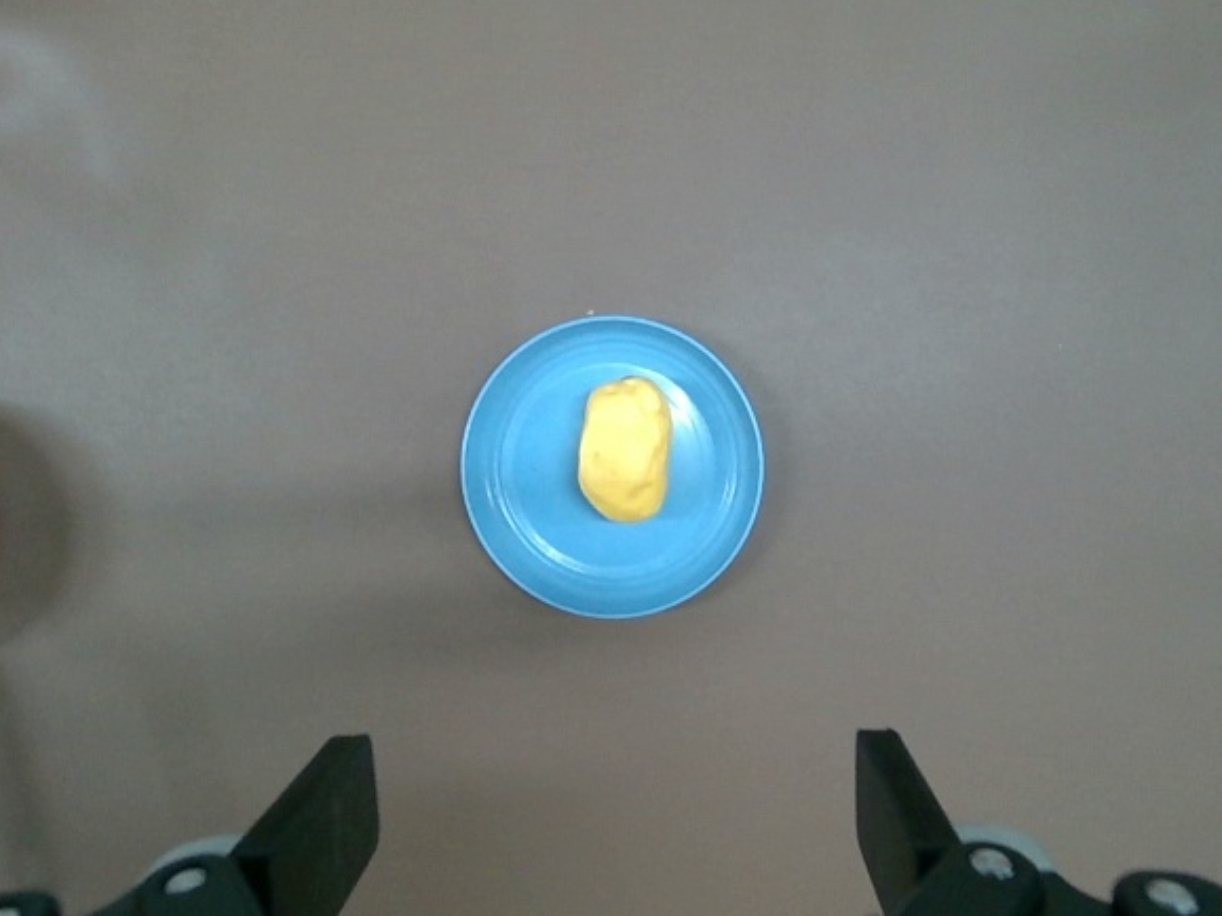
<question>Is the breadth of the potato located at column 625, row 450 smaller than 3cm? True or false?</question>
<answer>false</answer>
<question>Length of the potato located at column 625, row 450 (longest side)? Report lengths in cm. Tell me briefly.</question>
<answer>End to end, the potato located at column 625, row 450 spans about 9.0cm.</answer>
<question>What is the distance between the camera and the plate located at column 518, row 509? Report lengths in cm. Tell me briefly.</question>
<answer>The depth of the plate located at column 518, row 509 is 54.9cm.</answer>
